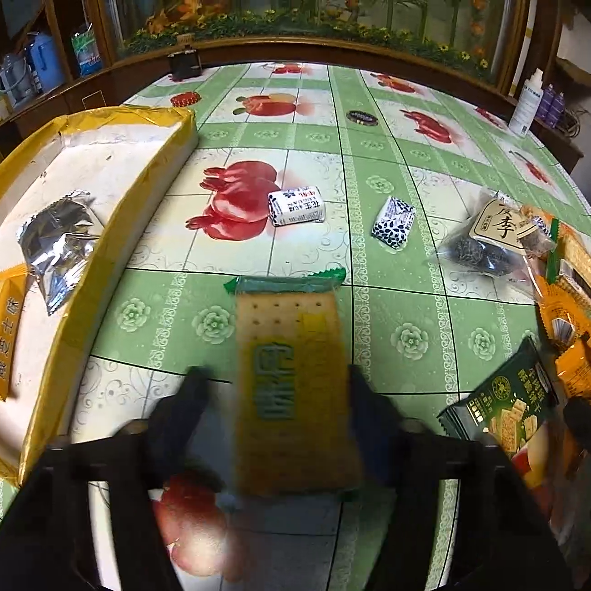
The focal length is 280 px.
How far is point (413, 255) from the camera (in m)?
0.16
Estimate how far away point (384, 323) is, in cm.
13.7
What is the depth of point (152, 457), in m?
0.07
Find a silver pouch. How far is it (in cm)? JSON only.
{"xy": [57, 241], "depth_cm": 13.3}
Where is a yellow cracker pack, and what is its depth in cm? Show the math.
Pixel: (290, 363)
Endpoints: (237, 387), (348, 379)
Size in pixels = √((348 - 237)² + (387 - 379)²) = 111 px
Real size ≈ 4.6 cm
Distance from the camera = focal length × real size / size in pixels = 280 × 4.6 / 111 = 11.6 cm
